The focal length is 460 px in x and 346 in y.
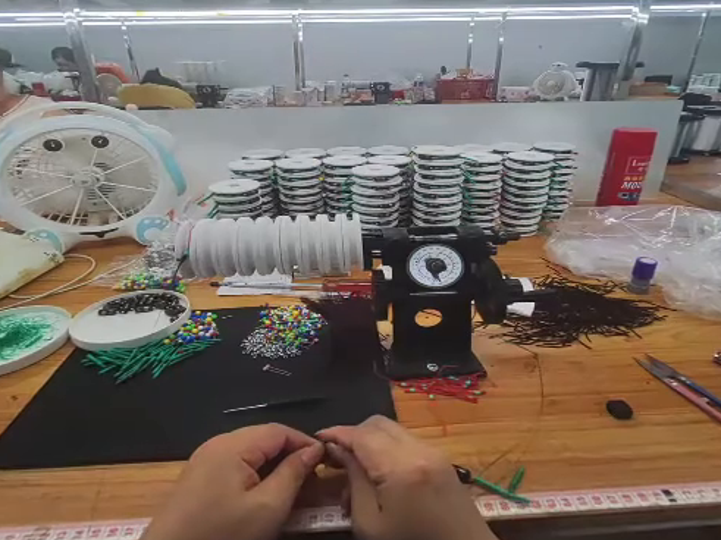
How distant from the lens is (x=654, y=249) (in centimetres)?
60.8

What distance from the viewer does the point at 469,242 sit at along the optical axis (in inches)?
16.26

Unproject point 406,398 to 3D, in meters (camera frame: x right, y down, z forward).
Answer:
(0.039, 0.137, 0.436)

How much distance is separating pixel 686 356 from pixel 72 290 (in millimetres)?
694

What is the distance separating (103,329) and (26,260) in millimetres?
219

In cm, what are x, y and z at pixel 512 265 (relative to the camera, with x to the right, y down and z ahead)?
(21.6, -1.3, 67.5)

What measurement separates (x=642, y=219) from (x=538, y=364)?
33.7 centimetres

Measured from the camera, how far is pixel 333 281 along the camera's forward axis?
59.1 centimetres

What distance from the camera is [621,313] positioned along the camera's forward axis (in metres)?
0.557

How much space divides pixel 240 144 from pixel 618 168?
666mm

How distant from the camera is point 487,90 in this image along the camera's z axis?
9.697 ft

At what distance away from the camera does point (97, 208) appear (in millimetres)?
751

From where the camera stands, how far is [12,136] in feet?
1.854

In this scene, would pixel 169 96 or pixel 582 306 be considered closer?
pixel 582 306

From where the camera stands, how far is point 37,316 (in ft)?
1.786

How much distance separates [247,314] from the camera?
1.789ft

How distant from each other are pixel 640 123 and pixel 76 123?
3.031ft

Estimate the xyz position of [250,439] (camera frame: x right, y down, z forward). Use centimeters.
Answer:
(-6.6, 13.0, 31.6)

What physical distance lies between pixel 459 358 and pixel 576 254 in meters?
0.295
